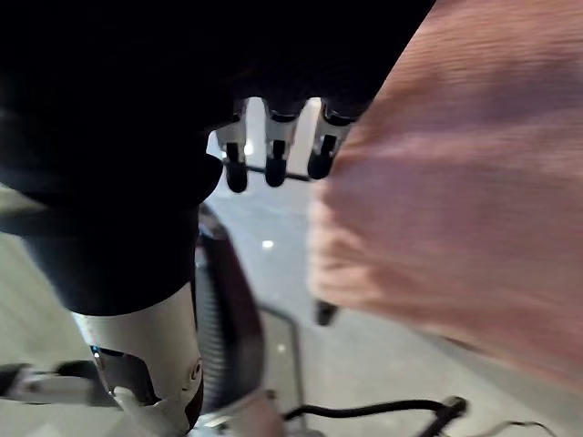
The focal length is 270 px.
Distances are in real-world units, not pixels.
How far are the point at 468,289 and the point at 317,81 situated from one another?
0.161 meters

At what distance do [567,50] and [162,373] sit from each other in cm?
19.3

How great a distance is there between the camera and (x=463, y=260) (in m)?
0.162

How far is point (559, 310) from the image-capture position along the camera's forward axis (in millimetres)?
145

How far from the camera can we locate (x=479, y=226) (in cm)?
15.0

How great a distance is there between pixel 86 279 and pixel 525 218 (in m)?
0.183

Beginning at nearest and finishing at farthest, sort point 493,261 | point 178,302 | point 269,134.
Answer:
point 178,302
point 269,134
point 493,261

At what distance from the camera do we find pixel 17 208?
4.8 centimetres

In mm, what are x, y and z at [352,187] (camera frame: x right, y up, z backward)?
(45, 27, -177)

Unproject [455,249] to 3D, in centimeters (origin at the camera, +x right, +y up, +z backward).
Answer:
(10.1, -1.2, -16.2)

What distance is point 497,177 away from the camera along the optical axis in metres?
0.136

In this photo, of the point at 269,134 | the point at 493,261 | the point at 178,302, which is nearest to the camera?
the point at 178,302

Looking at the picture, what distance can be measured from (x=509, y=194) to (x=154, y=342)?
168mm

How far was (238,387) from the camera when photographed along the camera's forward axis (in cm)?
20.9

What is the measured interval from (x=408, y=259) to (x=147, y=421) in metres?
0.164

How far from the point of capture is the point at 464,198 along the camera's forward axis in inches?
5.82

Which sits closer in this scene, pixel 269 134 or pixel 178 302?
pixel 178 302

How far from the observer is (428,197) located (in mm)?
157

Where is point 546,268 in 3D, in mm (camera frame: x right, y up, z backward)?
(137, -20, -142)

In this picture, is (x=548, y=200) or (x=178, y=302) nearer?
(x=178, y=302)

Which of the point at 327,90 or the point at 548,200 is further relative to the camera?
the point at 548,200

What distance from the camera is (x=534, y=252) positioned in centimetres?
14.1

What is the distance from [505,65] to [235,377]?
242 mm
